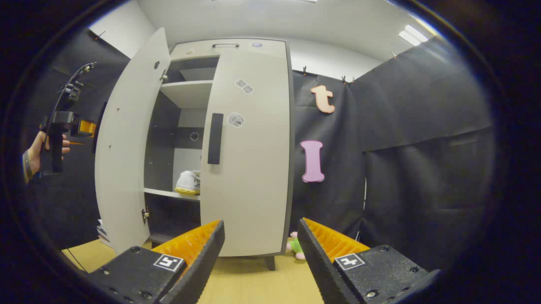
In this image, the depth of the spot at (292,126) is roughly 502 millimeters.
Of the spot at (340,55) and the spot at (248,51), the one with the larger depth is the spot at (340,55).
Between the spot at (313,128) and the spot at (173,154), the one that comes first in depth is the spot at (173,154).
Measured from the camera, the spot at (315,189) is 1046 millimeters away.
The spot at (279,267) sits 454 millimeters from the camera.
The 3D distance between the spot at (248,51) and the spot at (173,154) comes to 653 millimeters.
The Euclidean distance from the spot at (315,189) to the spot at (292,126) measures 711 millimeters.
